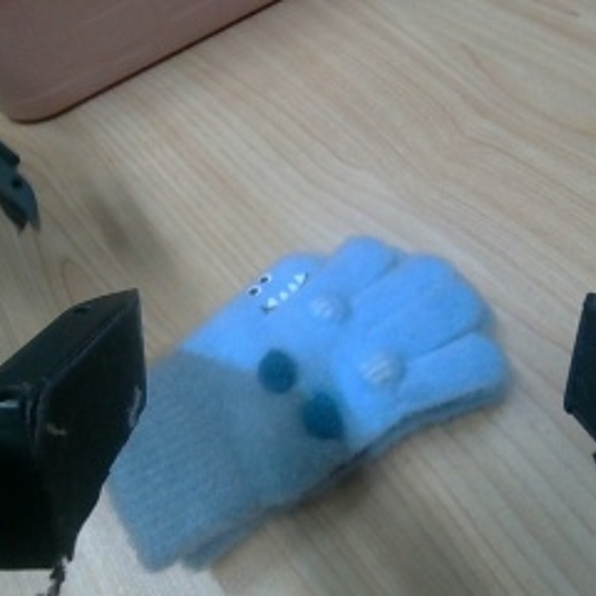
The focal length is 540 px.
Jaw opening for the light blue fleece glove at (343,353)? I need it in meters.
0.069 meters
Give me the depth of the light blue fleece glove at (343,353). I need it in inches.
7.1 inches
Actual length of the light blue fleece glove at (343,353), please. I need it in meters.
0.131 meters
